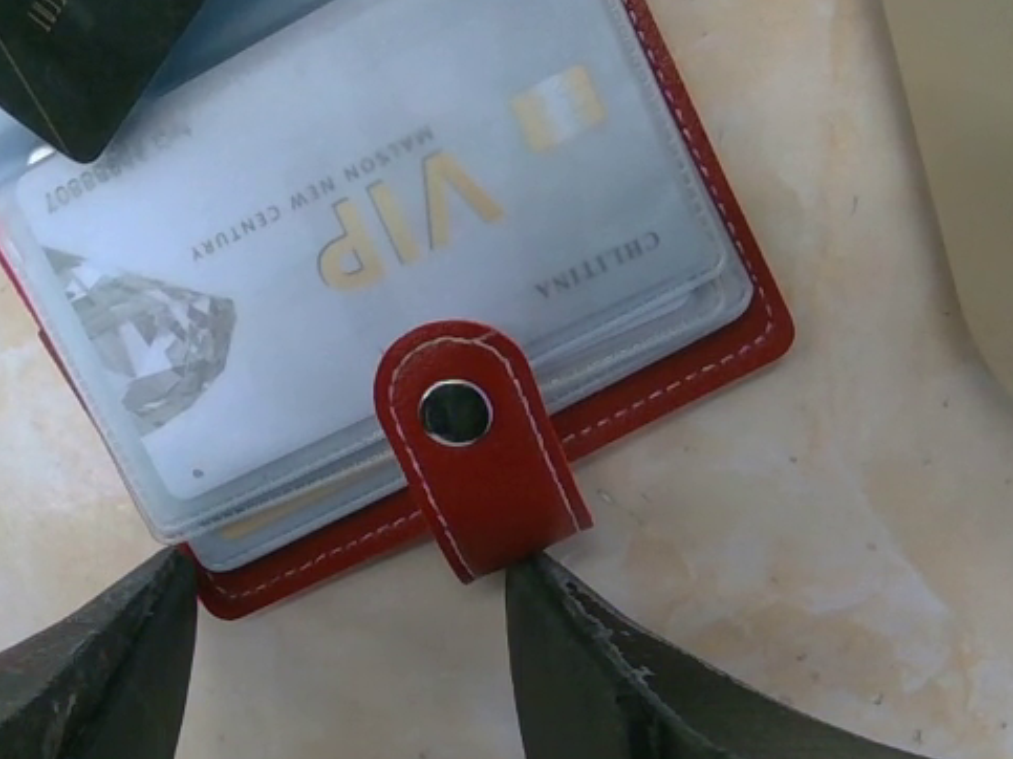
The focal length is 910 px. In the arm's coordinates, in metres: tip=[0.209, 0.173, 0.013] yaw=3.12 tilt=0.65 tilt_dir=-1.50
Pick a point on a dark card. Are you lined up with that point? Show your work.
Dark card: at (55, 13)
Where the gripper would land if it went straight down: (350, 569)
Gap right in the picture ≈ -0.038 m
Gap up in the picture ≈ 0.081 m
Picture right, in the arm's axes = (cos(yaw), sin(yaw)) = (cos(3.12), sin(3.12)) = (-1.000, 0.022)
Picture up, in the arm's axes = (-sin(yaw), cos(yaw)) = (-0.022, -1.000)
Move = gap right · picture right + gap up · picture up = -0.038 · (-1.000, 0.022) + 0.081 · (-0.022, -1.000) = (0.036, -0.082) m
Target = tip + move = (0.209, 0.173) + (0.036, -0.082) = (0.245, 0.091) m
Length of the move = √(0.036² + (-0.082)²) = 0.090 m
Lined up (within 0.02 m)? 0.090 ≥ 0.02, so no
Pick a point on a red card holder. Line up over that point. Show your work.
Red card holder: at (395, 523)
Where the gripper would land if it went straight down: (350, 569)
Gap right in the picture ≈ 0.007 m
Gap up in the picture ≈ 0.010 m
Picture right, in the arm's axes = (cos(yaw), sin(yaw)) = (cos(3.12), sin(3.12)) = (-1.000, 0.022)
Picture up, in the arm's axes = (-sin(yaw), cos(yaw)) = (-0.022, -1.000)
Move = gap right · picture right + gap up · picture up = 0.007 · (-1.000, 0.022) + 0.010 · (-0.022, -1.000) = (-0.007, -0.010) m
Target = tip + move = (0.209, 0.173) + (-0.007, -0.010) = (0.202, 0.163) m
Length of the move = √((-0.007)² + (-0.010)²) = 0.012 m
Lined up already (within 0.02 m)? 0.012 < 0.02, so yes
